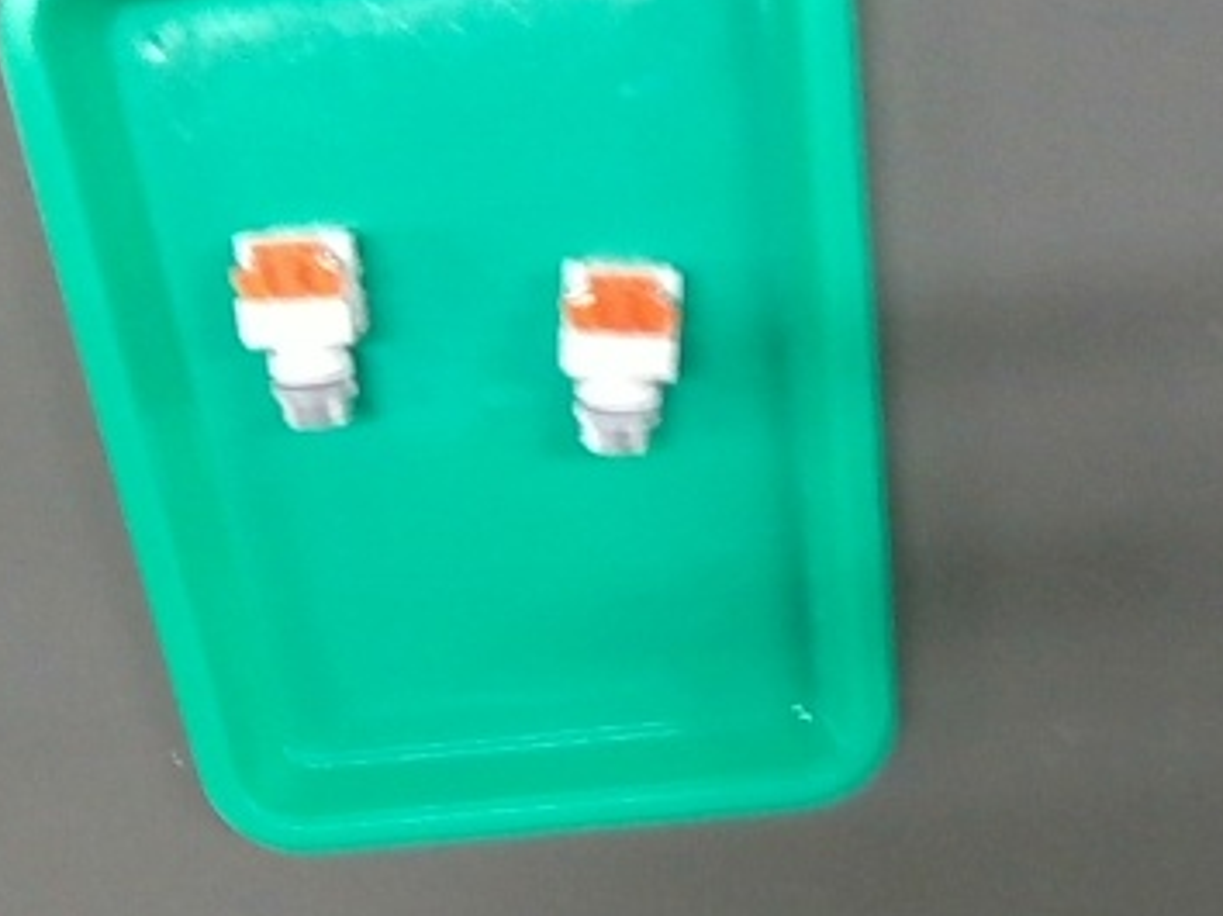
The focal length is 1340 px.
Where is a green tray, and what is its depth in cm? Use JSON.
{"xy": [443, 623], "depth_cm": 51.7}
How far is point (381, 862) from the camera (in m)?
0.560
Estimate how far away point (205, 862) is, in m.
0.564
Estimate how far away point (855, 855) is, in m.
0.550
